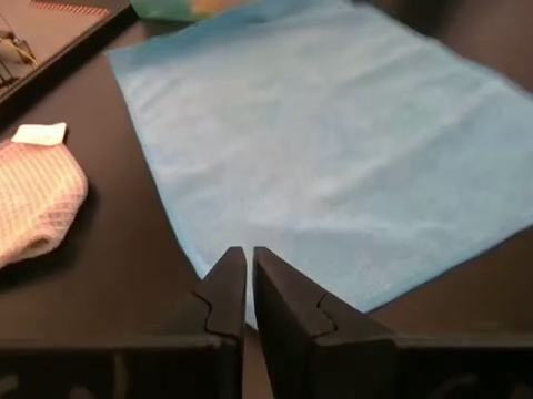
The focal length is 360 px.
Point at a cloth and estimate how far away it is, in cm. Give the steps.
Location: (350, 151)
Endpoints: (166, 209), (508, 83)
Span in pixels = sqrt((508 - 166)^2 + (209 - 83)^2) = 364 px
True span ≈ 30.2 cm
Depth = focal length * true span / span in pixels = 360 * 30.2 / 364 = 29.9 cm
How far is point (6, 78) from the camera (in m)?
2.53
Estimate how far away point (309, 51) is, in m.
0.39
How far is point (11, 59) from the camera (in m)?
2.74
